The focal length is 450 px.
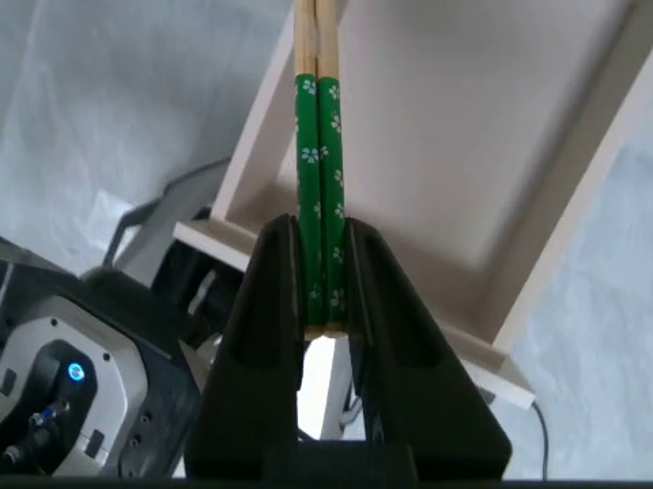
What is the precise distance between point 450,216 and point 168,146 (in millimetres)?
705

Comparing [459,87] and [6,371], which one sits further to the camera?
[459,87]

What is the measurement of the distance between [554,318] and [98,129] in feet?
3.619

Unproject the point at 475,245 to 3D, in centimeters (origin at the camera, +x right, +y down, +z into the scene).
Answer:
(19.1, 0.1, 59.5)

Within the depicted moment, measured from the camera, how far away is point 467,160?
57.8cm

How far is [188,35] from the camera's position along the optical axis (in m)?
0.962

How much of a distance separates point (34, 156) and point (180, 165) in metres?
0.444

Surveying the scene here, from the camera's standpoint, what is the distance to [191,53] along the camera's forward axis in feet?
3.171

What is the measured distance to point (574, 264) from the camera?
0.890 metres

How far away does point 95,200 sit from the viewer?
1.092 metres

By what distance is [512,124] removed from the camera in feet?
1.819

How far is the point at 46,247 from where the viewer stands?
1.157 metres

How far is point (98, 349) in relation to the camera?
299 mm

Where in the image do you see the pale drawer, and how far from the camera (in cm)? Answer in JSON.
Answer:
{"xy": [467, 177], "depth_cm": 58.3}

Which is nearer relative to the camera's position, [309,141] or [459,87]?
[309,141]

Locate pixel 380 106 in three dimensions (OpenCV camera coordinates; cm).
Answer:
(7.0, -18.2, 59.3)

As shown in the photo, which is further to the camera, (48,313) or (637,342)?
(637,342)

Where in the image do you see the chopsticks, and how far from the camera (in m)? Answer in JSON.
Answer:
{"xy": [316, 150], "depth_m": 0.134}

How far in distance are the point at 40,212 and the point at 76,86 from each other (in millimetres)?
359
